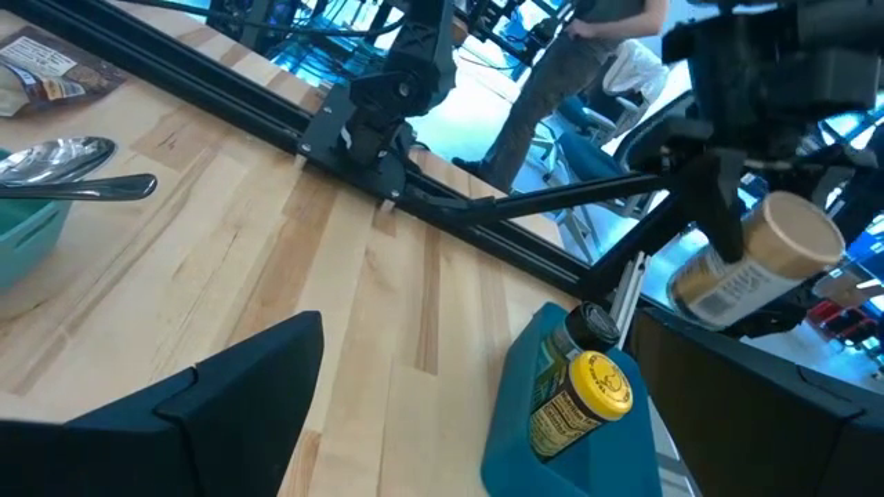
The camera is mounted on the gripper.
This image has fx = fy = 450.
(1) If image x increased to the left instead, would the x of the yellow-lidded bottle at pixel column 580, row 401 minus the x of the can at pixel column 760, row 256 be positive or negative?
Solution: positive
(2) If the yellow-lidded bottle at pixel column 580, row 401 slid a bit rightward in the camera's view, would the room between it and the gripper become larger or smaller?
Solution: larger
